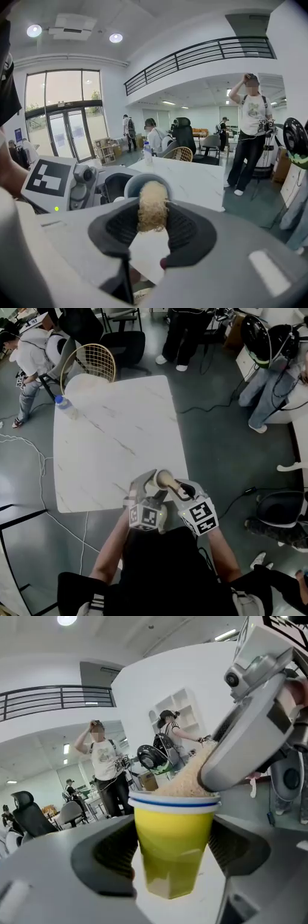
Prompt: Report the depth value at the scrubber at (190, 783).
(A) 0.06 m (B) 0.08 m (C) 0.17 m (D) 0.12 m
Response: B

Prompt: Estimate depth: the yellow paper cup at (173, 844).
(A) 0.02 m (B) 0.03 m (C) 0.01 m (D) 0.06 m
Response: D

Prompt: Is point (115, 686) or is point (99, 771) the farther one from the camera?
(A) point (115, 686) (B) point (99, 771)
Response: A

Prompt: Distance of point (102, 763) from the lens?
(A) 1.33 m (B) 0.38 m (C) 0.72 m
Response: A

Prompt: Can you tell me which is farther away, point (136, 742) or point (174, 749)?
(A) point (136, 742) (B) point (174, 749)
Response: A

